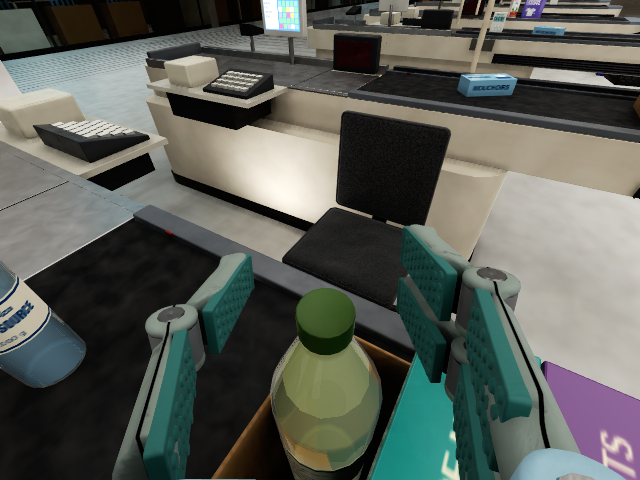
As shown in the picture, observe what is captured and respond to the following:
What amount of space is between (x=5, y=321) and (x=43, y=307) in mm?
47

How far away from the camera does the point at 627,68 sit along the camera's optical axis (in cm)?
239.5

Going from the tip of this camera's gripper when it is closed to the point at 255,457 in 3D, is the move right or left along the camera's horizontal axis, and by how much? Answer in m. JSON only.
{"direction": "left", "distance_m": 0.057}

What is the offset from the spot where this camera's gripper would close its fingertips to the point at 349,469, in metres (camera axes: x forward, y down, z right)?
(0.093, 0.152, 0.020)

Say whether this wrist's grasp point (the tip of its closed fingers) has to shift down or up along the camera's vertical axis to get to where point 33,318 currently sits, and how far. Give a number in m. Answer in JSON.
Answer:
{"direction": "down", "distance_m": 0.079}

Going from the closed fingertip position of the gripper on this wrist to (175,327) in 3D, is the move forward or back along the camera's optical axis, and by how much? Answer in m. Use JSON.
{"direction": "back", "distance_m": 0.042}

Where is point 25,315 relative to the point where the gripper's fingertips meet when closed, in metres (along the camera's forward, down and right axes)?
(0.234, 0.073, -0.363)

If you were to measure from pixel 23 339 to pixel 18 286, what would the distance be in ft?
0.221

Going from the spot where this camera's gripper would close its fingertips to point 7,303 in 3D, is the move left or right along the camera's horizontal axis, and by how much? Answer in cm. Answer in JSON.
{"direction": "left", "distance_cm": 36.4}

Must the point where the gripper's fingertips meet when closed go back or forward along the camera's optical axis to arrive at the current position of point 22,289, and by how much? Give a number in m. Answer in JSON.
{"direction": "forward", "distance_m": 0.235}

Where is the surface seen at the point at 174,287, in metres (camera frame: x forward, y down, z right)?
(0.558, 0.089, -0.273)

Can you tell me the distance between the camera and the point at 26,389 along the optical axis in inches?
16.61

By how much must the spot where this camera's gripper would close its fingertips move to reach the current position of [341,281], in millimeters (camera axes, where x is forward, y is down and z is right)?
(959, 132, 76)

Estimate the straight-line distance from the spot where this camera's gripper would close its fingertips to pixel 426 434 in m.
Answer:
0.084

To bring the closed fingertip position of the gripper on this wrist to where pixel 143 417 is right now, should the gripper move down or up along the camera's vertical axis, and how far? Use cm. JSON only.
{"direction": "down", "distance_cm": 1.6}

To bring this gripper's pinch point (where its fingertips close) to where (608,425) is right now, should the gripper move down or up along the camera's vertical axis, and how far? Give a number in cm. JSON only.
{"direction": "down", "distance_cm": 6.6}

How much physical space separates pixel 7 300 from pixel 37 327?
5.5 cm

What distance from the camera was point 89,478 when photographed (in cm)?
34.5

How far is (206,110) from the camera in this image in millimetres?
1591

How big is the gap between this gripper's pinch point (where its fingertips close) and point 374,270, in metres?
1.007
